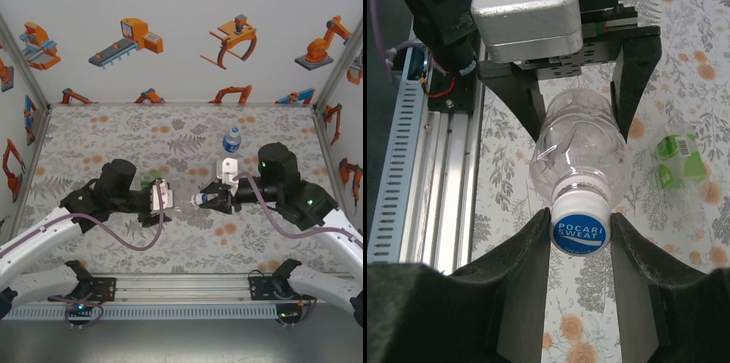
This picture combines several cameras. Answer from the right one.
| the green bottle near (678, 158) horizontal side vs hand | right |
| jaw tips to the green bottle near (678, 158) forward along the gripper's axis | 23.5 centimetres |
